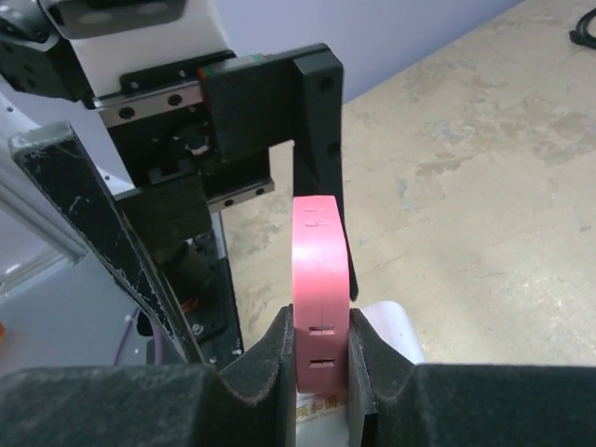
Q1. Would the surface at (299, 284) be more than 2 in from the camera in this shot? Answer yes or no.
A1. Yes

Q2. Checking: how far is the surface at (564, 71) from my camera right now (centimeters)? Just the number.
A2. 52.2

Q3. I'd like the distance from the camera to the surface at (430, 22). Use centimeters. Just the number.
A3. 71.7

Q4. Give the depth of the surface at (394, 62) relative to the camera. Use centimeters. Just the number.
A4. 74.3

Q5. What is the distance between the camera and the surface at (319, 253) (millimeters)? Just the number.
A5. 119

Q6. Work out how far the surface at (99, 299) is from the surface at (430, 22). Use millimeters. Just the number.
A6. 744

